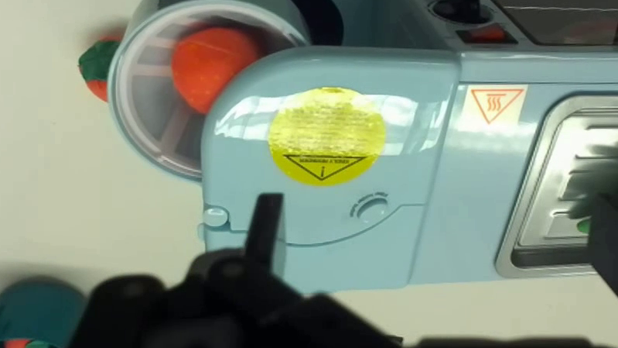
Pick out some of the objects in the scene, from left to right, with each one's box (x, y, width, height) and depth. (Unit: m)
red green plush strawberry: [79, 36, 43, 66]; 0.455 m
red plush ball: [171, 28, 90, 86]; 0.299 m

